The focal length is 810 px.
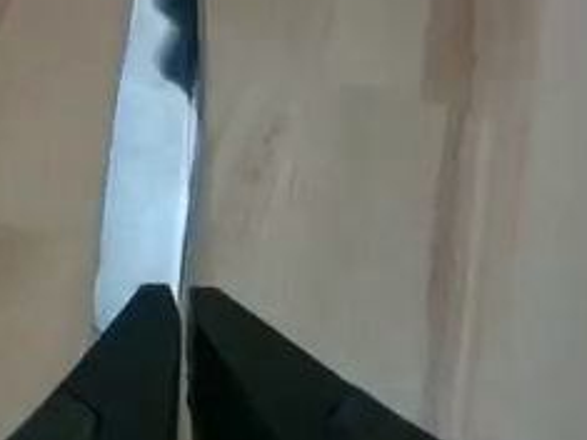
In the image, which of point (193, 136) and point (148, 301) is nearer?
point (148, 301)

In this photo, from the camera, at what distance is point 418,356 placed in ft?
0.554

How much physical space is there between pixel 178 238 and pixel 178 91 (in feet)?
0.113

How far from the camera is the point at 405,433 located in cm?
7.0

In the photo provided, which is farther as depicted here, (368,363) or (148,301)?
(368,363)

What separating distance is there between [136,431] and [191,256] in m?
0.106

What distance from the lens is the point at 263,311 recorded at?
0.168m

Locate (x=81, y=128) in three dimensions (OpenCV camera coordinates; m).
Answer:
(-0.047, -0.020, 0.176)

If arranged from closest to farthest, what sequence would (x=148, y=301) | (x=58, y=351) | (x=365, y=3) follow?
(x=148, y=301) < (x=58, y=351) < (x=365, y=3)

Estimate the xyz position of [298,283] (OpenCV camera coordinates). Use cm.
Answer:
(0.0, 1.3, 17.1)

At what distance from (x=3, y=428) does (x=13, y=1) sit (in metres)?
0.099

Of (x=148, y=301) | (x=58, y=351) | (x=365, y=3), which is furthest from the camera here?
(x=365, y=3)

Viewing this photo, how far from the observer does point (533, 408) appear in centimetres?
16.8

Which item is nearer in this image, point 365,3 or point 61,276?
point 61,276

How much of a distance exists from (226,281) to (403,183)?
0.043 m

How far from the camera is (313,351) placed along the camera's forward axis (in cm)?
16.7

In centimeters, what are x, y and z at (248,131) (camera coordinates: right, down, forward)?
(-1.0, -1.9, 17.9)

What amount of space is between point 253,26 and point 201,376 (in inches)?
4.55

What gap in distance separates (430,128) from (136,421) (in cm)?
12.8

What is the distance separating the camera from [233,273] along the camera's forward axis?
6.69 inches

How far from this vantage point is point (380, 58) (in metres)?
0.187

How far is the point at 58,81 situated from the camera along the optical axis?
179mm

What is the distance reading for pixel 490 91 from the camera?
0.187 m
